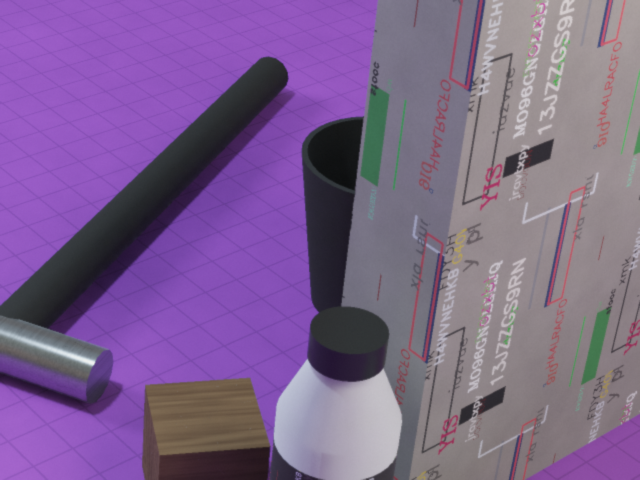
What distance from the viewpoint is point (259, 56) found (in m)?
1.074

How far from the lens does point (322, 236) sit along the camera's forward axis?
2.611ft

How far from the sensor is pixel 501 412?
2.264ft

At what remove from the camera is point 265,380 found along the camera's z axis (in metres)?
0.781

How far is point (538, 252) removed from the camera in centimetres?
64.7

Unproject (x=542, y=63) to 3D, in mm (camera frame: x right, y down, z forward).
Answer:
(82, -65, 586)

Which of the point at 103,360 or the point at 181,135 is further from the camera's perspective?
the point at 181,135

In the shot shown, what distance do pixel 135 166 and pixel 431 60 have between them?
394 mm

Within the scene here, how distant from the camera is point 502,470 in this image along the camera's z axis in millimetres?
716

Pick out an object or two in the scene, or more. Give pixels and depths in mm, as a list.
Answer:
- cube (204,431): 672 mm

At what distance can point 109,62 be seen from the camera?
3.436 feet

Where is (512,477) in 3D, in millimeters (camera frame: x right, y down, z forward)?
(88, 108, 726)

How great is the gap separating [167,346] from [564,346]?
208mm

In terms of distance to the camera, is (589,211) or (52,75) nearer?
(589,211)

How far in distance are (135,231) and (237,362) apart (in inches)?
4.26

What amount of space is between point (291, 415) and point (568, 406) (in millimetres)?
176

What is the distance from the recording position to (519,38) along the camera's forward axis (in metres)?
0.569

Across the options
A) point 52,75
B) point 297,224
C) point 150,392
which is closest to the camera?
point 150,392
